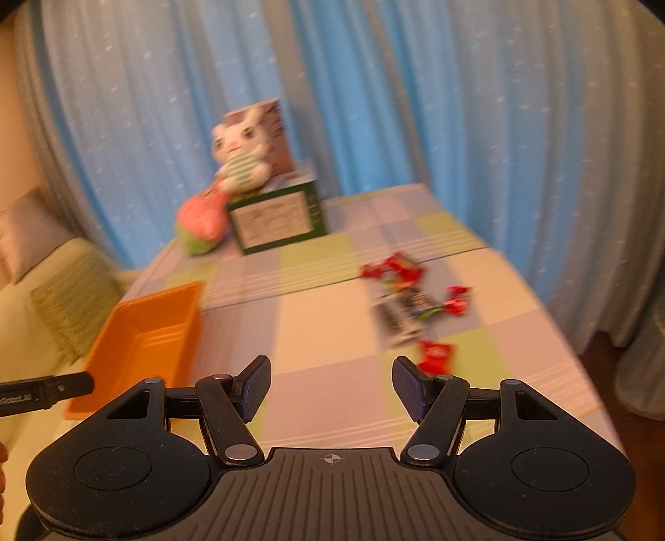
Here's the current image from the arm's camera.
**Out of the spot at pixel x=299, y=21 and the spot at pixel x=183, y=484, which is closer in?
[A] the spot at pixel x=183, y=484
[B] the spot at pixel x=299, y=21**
[A]

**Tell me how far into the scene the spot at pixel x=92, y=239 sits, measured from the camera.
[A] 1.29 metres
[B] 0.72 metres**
[A]

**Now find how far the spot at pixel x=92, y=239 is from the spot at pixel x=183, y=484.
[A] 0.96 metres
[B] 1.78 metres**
[B]

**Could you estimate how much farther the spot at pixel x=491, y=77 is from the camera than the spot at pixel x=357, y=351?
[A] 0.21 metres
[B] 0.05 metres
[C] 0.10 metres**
[A]

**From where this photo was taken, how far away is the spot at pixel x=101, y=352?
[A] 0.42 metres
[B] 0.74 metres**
[A]

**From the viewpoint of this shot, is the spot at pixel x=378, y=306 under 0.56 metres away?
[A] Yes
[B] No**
[A]

